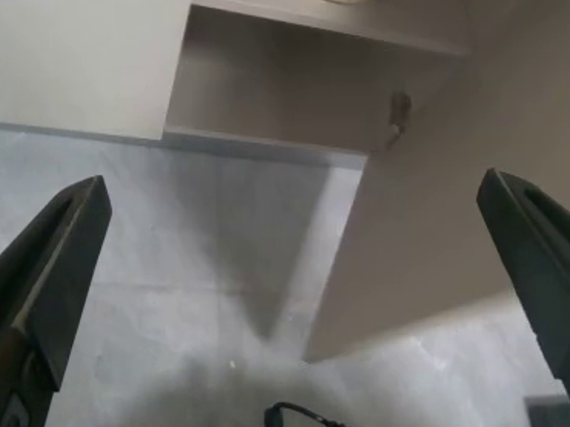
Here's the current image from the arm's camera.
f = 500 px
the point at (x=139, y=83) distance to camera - 66 cm.
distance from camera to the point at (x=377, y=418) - 87 cm.
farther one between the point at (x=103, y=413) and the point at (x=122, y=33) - The point at (x=103, y=413).
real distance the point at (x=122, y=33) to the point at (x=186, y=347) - 50 cm.
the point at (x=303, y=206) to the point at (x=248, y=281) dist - 19 cm.
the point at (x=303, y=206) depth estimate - 97 cm.
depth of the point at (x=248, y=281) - 88 cm.
